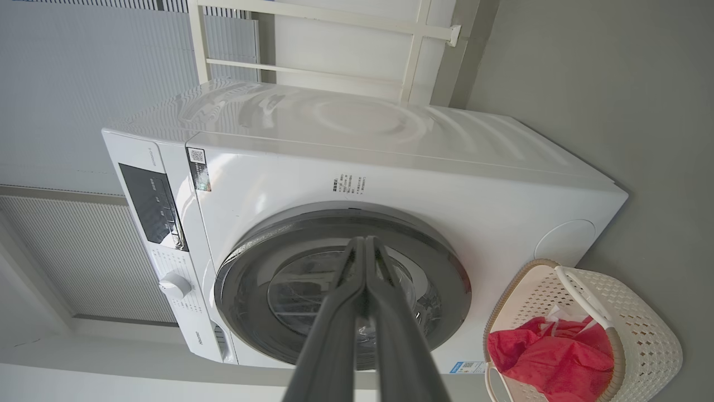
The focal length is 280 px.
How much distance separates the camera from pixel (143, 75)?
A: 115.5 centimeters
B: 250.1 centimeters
A
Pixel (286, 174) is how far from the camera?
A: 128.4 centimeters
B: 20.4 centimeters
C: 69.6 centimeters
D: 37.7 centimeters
D
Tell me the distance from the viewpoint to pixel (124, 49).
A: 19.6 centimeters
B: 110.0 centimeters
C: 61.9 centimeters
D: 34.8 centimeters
B
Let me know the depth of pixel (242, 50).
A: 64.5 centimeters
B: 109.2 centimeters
B
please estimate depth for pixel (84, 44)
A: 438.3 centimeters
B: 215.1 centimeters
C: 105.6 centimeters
C
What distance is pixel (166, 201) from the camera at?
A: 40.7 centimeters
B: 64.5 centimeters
A
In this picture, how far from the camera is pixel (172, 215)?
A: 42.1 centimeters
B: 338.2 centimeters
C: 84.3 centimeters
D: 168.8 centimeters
A
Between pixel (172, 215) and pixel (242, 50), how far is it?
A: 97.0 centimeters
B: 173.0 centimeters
A
